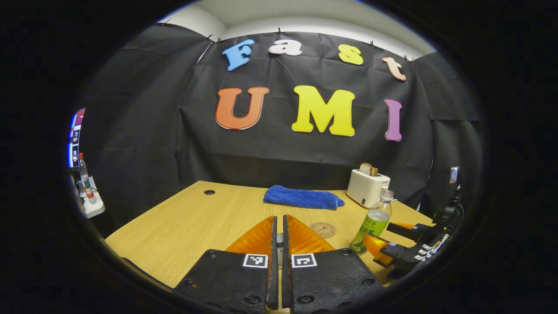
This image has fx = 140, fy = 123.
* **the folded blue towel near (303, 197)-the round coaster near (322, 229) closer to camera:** round coaster
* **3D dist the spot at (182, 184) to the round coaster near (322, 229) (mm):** 841
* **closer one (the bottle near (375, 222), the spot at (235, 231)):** bottle near (375, 222)
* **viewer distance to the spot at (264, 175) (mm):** 705
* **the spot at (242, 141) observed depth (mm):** 696
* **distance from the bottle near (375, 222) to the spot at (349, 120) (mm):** 608
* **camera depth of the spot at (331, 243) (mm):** 295
